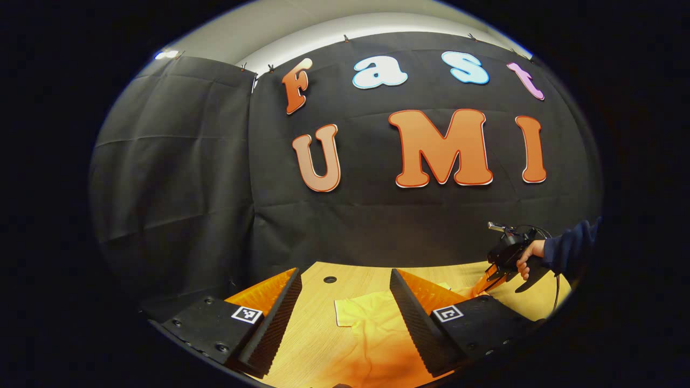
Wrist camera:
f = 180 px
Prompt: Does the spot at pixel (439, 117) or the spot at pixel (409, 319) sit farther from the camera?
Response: the spot at pixel (439, 117)

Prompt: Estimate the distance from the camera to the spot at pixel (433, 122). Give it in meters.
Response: around 0.516 metres

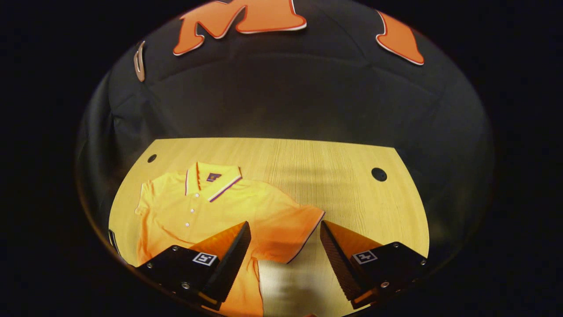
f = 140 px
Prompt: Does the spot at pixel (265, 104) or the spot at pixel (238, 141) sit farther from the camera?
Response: the spot at pixel (238, 141)

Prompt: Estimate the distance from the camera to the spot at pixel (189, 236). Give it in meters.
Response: around 0.222 metres

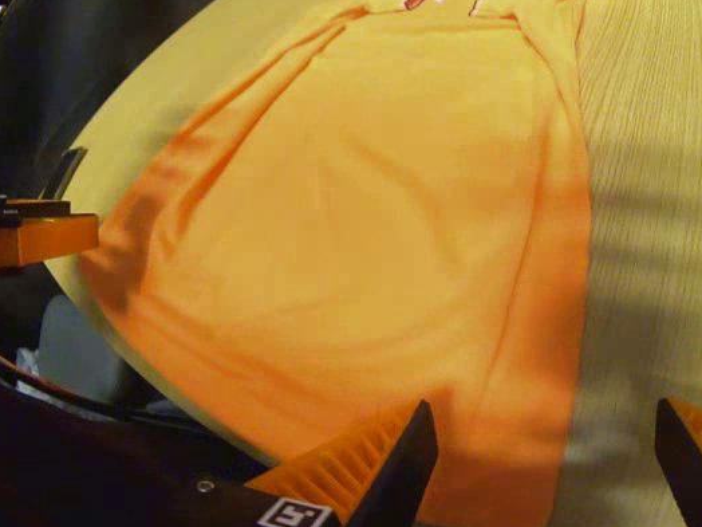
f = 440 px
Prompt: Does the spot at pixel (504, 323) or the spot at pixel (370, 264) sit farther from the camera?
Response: the spot at pixel (370, 264)

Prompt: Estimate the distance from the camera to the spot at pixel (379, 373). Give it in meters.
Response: around 0.189 metres

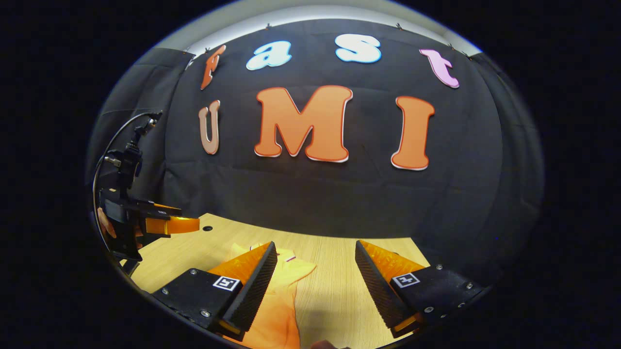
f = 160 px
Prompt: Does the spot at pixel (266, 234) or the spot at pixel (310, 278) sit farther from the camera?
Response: the spot at pixel (266, 234)

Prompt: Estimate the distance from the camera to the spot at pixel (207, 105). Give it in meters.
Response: around 0.578 metres

